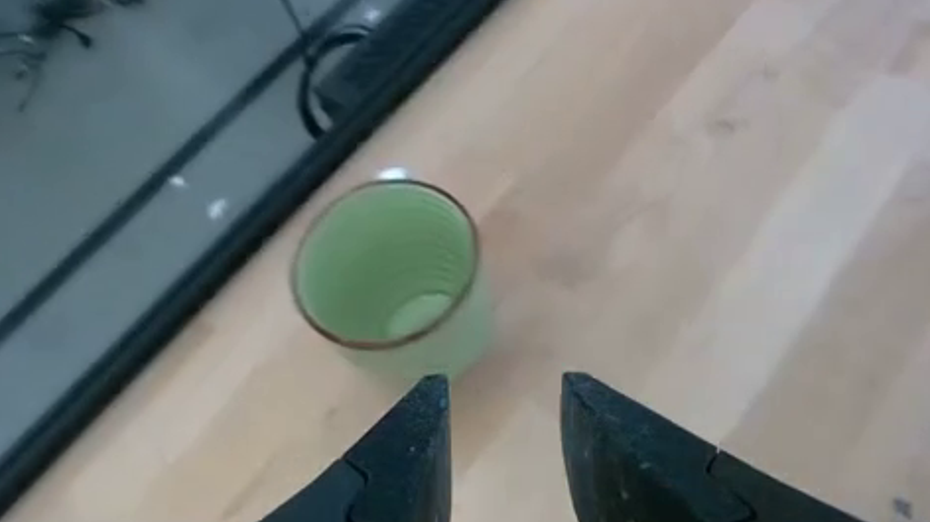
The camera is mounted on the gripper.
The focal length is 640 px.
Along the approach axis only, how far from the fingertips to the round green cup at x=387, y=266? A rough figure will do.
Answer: 22 centimeters
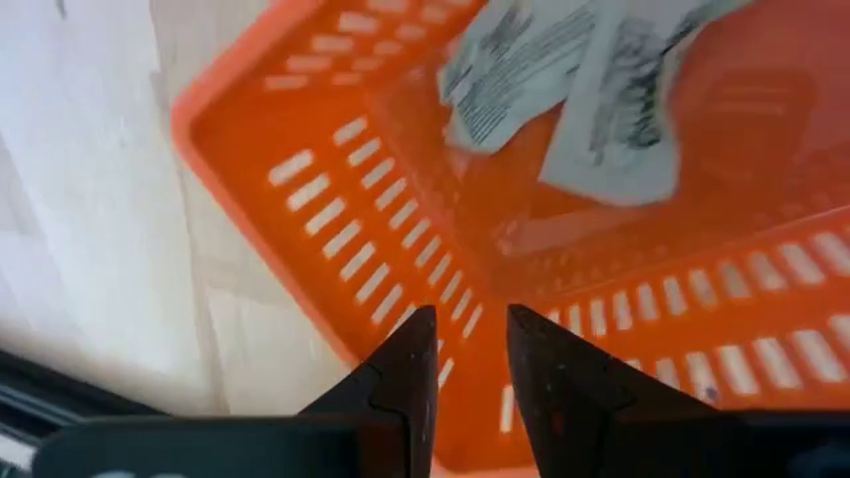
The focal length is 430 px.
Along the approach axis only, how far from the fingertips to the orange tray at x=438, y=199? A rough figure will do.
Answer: 3 centimeters
